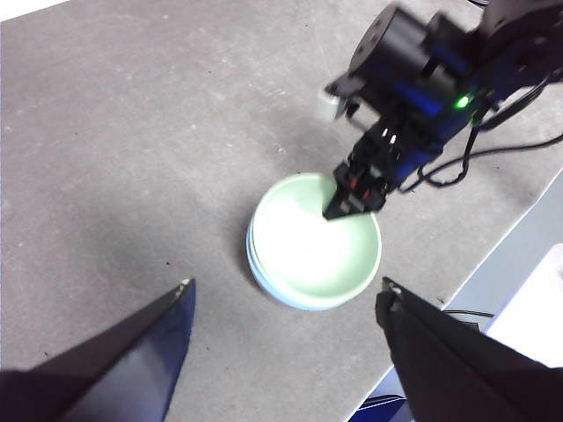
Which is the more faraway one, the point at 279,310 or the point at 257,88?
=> The point at 257,88, it's more distant.
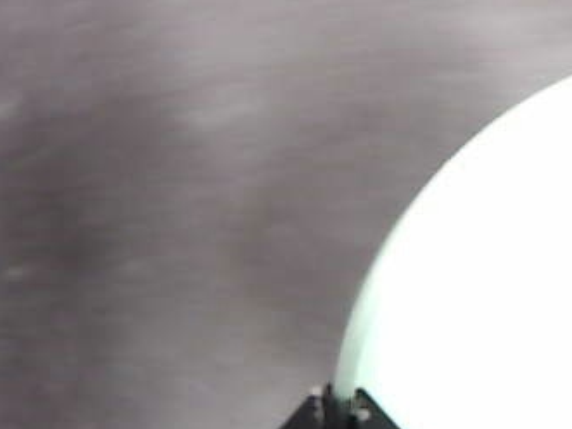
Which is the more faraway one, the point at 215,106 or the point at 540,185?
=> The point at 215,106, it's more distant.
